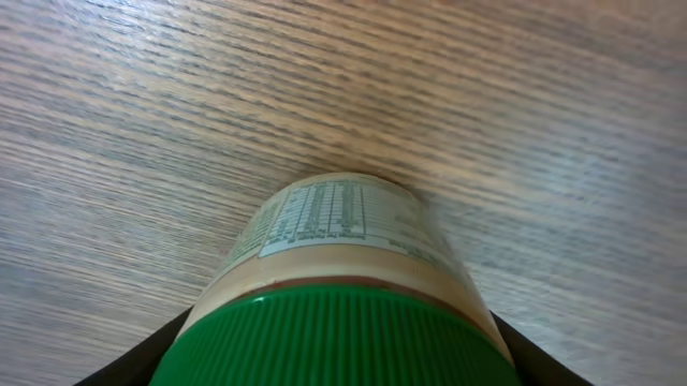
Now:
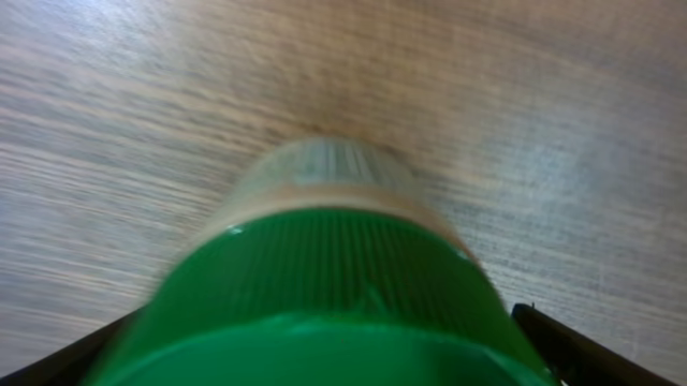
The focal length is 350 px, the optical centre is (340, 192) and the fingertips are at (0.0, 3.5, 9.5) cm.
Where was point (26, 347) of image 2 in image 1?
[52, 345]
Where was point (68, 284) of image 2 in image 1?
[95, 284]
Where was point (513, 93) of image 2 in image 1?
[565, 100]
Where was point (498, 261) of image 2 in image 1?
[539, 276]
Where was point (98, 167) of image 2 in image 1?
[130, 168]
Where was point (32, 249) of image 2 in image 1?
[63, 248]
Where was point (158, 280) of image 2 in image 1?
[184, 284]
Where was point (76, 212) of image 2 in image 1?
[107, 212]
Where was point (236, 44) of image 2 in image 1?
[276, 43]
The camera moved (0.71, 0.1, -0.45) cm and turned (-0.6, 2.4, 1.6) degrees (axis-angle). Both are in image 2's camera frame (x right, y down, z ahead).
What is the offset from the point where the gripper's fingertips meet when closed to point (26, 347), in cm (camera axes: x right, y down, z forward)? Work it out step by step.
In image 1: (52, 345)
Lens distortion: small
Corrected for the turn = (52, 345) rotated by (0.6, -2.4, -1.6) degrees = (33, 355)
Disparity in y = 355 - 347 = 8 px, too small to triangulate
Estimated depth ~ 13.7 cm
Right of the camera ~ -12.4 cm
Down from the camera ~ 6.2 cm
From the fingertips = (right, down, depth) - fingertips = (-12.4, 6.2, 13.7) - (0.0, 3.5, 9.5) = (-12.4, 2.7, 4.2) cm
Between the fingers? no
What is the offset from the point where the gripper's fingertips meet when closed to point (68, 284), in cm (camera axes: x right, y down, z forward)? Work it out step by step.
In image 1: (95, 284)
Lens distortion: small
Corrected for the turn = (95, 284) rotated by (0.6, -2.4, -1.6) degrees = (76, 290)
Disparity in x = 76 - 68 = 8 px, too small to triangulate
Estimated depth ~ 12.7 cm
Right of the camera = (x - centre x) * depth / focal length = (68 - 340) * 12.7 / 350 = -9.9 cm
Down from the camera = (y - centre y) * depth / focal length = (284 - 192) * 12.7 / 350 = 3.3 cm
From the fingertips = (right, down, depth) - fingertips = (-9.9, 3.3, 12.7) - (0.0, 3.5, 9.5) = (-9.9, -0.2, 3.2) cm
Between the fingers? no
